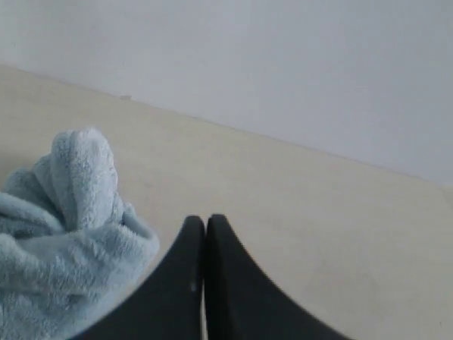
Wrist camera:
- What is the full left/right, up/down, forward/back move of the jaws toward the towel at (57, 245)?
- In the tool frame, the towel at (57, 245) is offset from the fingertips by 9.2 cm to the left, 6.9 cm down and 9.6 cm forward.
